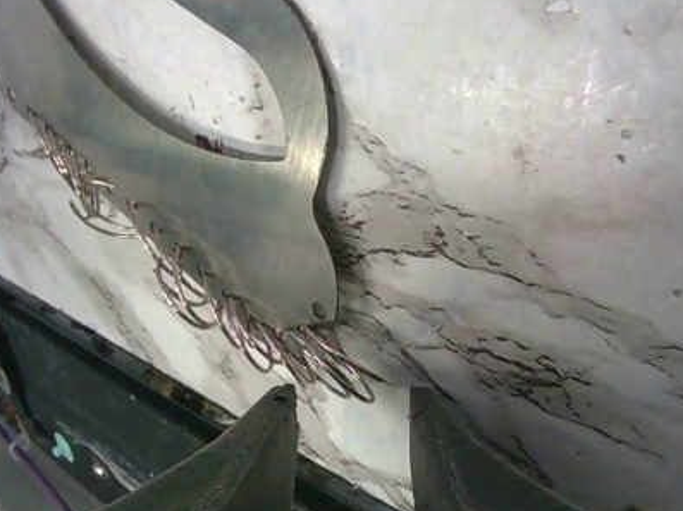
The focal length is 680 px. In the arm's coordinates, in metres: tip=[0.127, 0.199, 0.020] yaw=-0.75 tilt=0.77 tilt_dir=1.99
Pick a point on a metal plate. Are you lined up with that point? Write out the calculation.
Metal plate: pixel (241, 212)
Going straight down, the gripper lands at: (387, 378)
Offset right in the picture ≈ -0.041 m
Offset up in the picture ≈ 0.031 m
Picture right, in the arm's axes = (cos(yaw), sin(yaw)) = (cos(-0.75), sin(-0.75)) = (0.732, -0.682)
Picture up, in the arm's axes = (-sin(yaw), cos(yaw)) = (0.682, 0.732)
Move = offset right × picture right + offset up × picture up = -0.041 × (0.732, -0.682) + 0.031 × (0.682, 0.732) = (-0.009, 0.051) m
Goal = tip + move = (0.127, 0.199) + (-0.009, 0.051) = (0.118, 0.250) m
Length of the move = √((-0.009)² + 0.051²) = 0.052 m
Lined up (within 0.02 m)? 0.052 ≥ 0.02, so no
